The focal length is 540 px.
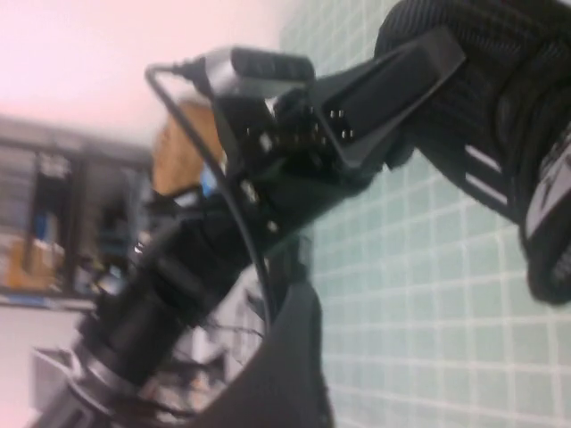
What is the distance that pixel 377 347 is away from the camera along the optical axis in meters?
0.840

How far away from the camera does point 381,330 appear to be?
83.6cm

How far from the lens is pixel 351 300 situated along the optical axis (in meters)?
0.913

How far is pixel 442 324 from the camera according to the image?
2.384 feet

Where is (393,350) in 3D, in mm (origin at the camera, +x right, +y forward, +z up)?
(162, 810, -187)

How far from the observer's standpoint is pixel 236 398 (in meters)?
0.047

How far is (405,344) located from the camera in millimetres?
785

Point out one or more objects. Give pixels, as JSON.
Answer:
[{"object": "shoe", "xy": [500, 107]}]

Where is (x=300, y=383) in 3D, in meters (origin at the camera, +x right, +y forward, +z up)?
(0.001, 0.047, -0.014)

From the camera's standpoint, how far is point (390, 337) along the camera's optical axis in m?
0.816

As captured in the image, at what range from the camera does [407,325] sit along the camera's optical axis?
786mm
